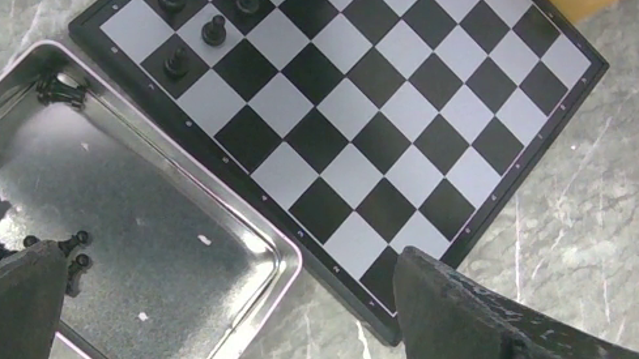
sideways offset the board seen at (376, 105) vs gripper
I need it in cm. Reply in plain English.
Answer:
Looks like 8.9cm to the right.
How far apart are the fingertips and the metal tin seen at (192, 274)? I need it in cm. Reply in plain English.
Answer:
My estimate: 20.3cm.
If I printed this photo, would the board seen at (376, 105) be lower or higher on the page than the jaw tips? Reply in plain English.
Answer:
The board seen at (376, 105) is higher in the photo.
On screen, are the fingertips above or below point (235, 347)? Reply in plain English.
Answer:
The fingertips appear above point (235, 347) in the image.
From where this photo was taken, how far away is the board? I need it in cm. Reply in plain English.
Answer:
Roughly 37.8cm from the viewpoint.
